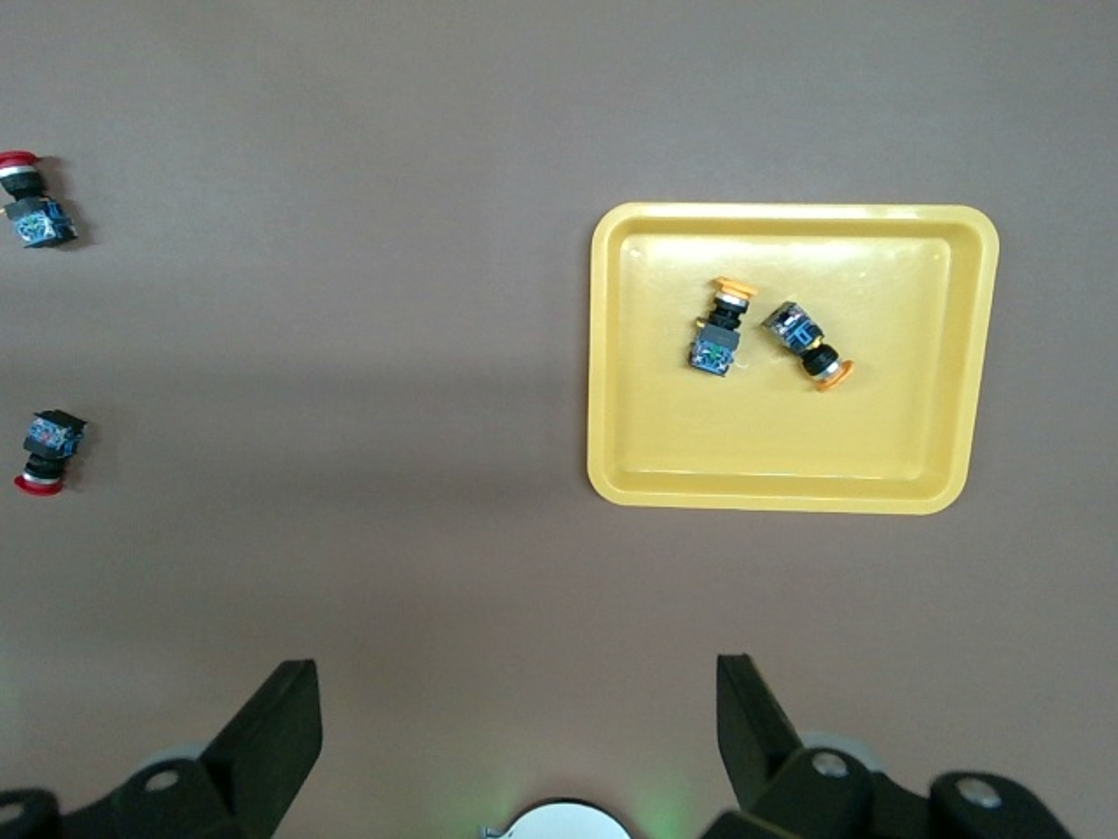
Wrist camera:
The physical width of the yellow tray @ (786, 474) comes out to 33.6 centimeters.
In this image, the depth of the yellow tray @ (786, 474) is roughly 62.3 centimeters.
